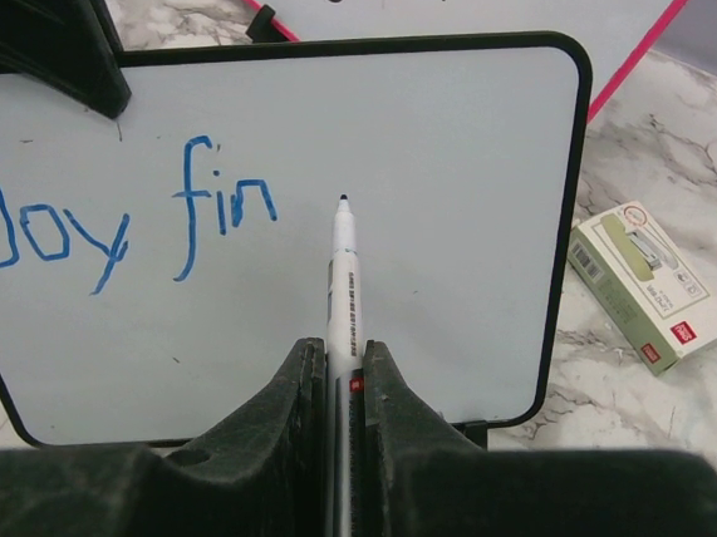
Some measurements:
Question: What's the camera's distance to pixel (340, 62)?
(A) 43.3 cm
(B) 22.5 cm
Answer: (B) 22.5 cm

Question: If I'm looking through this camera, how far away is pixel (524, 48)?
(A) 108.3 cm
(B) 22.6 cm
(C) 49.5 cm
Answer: (B) 22.6 cm

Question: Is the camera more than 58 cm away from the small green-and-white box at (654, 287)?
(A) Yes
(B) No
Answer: (B) No

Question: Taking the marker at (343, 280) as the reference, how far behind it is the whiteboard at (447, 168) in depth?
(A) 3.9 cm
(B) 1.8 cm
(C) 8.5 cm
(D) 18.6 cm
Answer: (C) 8.5 cm

